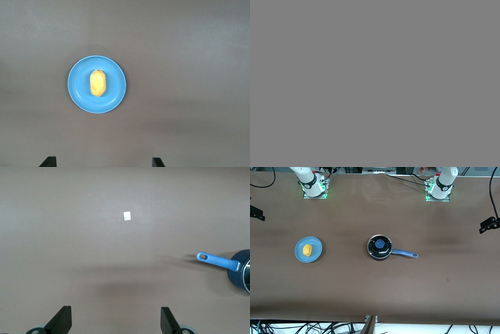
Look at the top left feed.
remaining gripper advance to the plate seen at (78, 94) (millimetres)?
417 mm.

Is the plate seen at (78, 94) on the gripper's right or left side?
Confirmed: left.

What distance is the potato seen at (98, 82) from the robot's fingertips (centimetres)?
Around 37.5 cm to the potato seen at (98, 82).

